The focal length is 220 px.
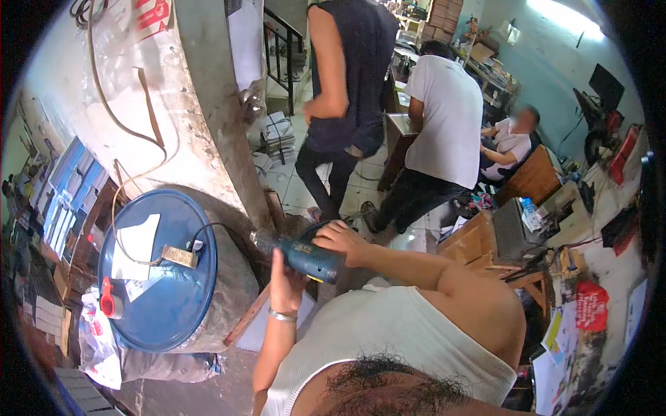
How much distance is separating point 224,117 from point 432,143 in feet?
2.405

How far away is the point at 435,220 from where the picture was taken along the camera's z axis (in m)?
1.566

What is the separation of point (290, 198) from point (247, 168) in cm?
96.3

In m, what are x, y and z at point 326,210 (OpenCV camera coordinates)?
(-0.005, 0.011, 1.233)

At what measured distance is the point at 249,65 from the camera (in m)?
0.423

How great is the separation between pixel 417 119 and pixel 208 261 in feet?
3.475

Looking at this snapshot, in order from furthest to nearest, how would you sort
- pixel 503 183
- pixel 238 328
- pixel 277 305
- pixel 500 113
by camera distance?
pixel 500 113
pixel 503 183
pixel 238 328
pixel 277 305

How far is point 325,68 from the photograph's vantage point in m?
0.465

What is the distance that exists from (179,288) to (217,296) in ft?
0.425

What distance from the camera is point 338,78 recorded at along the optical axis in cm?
48.9

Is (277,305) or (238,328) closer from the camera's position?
(277,305)

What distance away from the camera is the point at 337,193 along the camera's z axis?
1192 mm

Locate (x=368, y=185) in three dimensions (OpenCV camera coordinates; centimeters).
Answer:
(33.1, -18.1, 168.8)

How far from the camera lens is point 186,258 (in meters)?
0.483

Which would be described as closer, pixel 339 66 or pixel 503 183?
pixel 339 66

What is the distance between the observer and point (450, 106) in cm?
68.8

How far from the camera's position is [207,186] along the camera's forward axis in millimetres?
652

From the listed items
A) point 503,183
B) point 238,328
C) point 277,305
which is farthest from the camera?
point 503,183

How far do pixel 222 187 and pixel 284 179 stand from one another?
3.485ft

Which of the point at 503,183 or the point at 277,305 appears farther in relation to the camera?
the point at 503,183

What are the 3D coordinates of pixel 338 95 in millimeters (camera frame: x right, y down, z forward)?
(29, -302, 517)

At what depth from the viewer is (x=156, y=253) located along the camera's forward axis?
1.686 feet

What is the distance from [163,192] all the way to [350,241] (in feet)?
2.258
